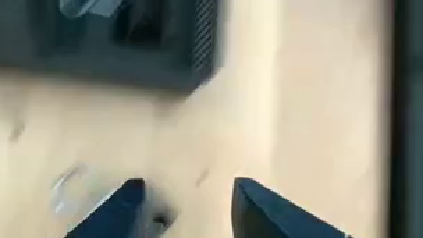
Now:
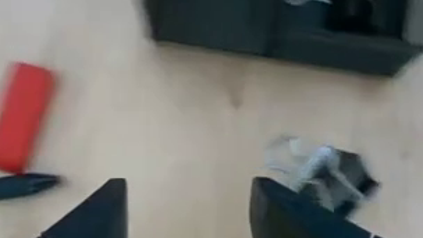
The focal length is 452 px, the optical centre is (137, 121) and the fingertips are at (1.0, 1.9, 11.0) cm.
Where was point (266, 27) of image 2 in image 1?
[48, 40]
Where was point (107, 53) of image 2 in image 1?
out of view
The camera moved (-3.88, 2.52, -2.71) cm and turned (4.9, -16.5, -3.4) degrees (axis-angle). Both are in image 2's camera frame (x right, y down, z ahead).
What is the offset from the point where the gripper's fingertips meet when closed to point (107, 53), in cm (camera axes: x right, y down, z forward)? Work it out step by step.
In image 1: out of view, so can't triangulate
Estimated depth ≈ 20.9 cm
Right of the camera = (x - centre x) · depth / focal length = (107 - 137) · 20.9 / 452 = -1.4 cm
Down from the camera = (y - centre y) · depth / focal length = (53 - 121) · 20.9 / 452 = -3.1 cm
From the fingertips = (right, down, depth) - fingertips = (-1.4, -3.1, 20.9) - (1.0, 1.9, 11.0) = (-2.4, -5.0, 9.9) cm
Between the fingers? no
